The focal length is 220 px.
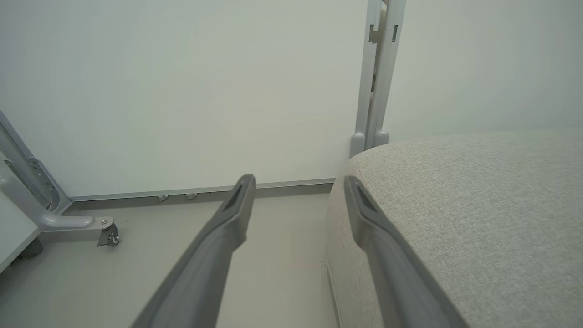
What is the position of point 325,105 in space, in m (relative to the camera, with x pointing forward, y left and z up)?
(0.594, -0.092, 0.152)

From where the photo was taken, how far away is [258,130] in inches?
24.47

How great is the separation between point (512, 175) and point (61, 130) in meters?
0.96

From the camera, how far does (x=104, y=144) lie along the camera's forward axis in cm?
61.8

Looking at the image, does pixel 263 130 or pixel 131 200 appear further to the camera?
pixel 131 200

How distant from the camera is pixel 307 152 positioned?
66.9cm

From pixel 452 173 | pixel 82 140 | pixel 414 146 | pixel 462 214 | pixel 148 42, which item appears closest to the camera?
pixel 462 214

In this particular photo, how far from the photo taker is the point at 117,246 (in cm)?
63.9

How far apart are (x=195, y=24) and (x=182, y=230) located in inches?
22.03

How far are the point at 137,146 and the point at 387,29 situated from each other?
0.72 metres

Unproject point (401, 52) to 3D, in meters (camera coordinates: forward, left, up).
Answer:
(0.533, -0.266, 0.267)

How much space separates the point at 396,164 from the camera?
317 mm

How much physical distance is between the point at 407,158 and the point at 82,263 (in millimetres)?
853

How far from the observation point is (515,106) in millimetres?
616

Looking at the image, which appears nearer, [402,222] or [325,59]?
[402,222]

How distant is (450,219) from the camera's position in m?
0.22

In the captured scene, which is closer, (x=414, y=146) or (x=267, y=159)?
(x=414, y=146)

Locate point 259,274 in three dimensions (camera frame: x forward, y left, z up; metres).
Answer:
(0.545, 0.078, -0.274)

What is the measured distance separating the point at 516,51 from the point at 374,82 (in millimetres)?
366

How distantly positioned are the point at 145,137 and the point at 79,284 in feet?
1.37

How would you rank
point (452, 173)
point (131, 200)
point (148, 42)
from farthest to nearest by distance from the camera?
point (131, 200), point (148, 42), point (452, 173)

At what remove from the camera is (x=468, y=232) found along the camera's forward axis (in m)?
0.21

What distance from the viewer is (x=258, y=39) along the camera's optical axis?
50.2 cm
